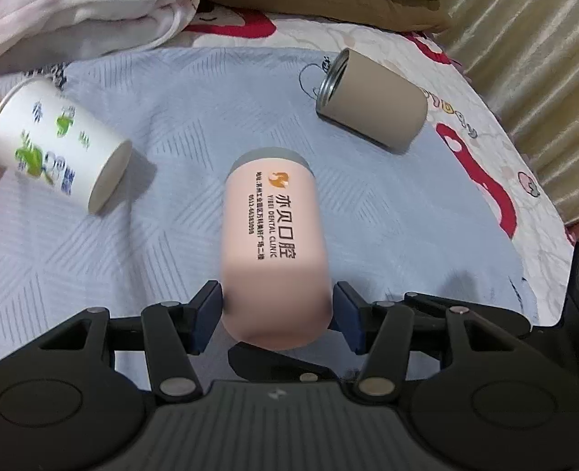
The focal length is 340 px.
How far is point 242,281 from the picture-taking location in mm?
150

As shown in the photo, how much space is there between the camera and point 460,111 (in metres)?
0.58

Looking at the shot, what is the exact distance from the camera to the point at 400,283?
27.5cm

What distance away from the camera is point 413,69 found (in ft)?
1.84

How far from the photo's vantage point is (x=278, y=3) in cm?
41.7

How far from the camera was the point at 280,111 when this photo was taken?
0.31m

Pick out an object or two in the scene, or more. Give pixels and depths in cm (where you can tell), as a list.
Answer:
- curtain (552, 42)
- white paper cup (57, 147): 14.7 cm

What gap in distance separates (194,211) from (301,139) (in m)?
0.13

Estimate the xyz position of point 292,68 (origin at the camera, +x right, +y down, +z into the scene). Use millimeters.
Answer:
(5, -192, 358)

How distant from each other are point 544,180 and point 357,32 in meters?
0.67

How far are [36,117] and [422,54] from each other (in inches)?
28.33

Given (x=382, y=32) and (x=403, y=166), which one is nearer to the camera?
(x=403, y=166)

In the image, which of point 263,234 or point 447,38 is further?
point 447,38

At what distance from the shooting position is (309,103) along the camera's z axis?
1.110 ft

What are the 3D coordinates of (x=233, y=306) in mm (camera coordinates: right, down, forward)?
(-25, 32, 149)

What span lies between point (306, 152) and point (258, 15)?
0.966 ft

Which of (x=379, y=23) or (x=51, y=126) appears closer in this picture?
(x=51, y=126)

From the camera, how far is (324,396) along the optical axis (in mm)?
61
